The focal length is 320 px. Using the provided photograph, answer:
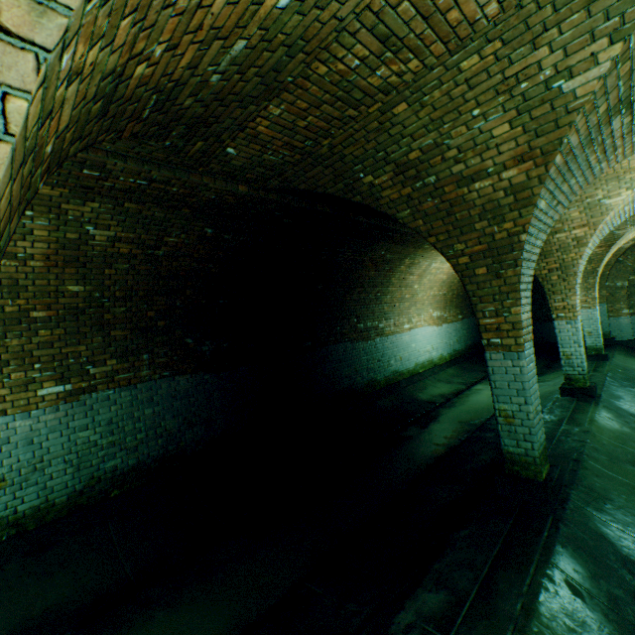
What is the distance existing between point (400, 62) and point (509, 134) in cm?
130

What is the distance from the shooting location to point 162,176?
343 centimetres

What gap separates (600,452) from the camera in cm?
495

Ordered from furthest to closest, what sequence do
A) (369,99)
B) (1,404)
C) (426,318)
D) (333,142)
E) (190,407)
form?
(426,318)
(190,407)
(1,404)
(333,142)
(369,99)

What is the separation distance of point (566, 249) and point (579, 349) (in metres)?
2.35

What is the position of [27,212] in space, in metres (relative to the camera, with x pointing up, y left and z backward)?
(1.21, 3.34, -3.66)

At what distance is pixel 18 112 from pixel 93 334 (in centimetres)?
515

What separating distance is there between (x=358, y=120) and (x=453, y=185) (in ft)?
4.26

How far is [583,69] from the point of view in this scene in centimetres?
244

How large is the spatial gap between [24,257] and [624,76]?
6481 mm

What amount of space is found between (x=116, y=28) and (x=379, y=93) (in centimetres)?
236

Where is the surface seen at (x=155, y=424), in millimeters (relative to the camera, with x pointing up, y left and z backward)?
(-1842, 2802, -5484)

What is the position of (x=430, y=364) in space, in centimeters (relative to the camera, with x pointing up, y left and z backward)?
(-188, -448, -1263)

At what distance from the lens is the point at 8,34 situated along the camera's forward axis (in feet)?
2.07

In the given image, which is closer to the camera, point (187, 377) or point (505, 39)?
point (505, 39)

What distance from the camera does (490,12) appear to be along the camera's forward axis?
7.03 ft

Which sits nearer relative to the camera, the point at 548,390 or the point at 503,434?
the point at 503,434

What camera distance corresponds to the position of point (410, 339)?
11.7 m

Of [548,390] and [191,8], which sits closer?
[191,8]

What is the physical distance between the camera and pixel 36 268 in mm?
4152

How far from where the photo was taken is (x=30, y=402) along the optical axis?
4.40 m

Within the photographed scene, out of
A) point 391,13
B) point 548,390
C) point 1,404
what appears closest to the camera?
point 391,13

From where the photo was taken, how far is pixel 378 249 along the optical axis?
27.5ft
